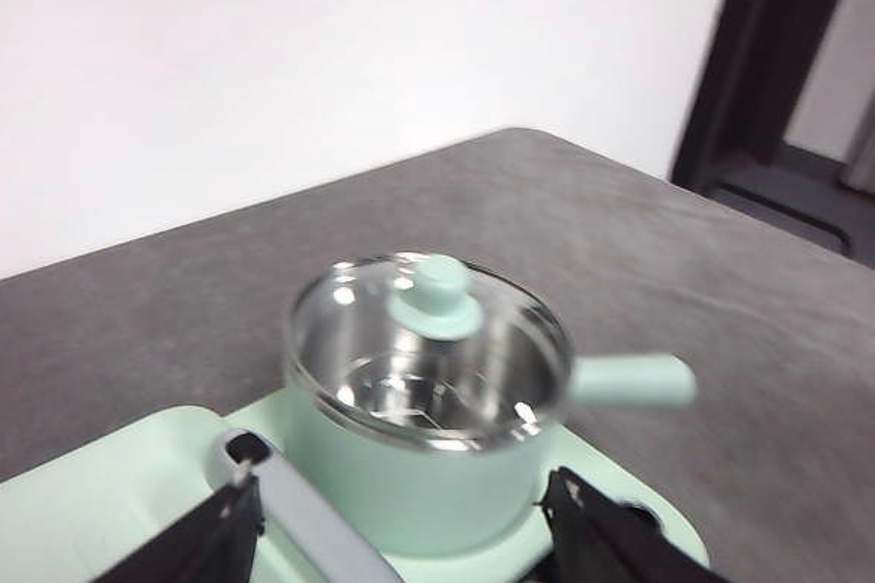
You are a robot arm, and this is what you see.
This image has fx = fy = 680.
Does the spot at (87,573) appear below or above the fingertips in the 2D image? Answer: below
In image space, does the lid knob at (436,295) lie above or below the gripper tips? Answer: above
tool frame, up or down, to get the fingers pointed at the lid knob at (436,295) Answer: down
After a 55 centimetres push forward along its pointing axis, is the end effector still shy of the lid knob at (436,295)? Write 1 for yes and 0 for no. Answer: 0
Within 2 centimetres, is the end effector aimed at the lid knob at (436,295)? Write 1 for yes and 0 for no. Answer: 0
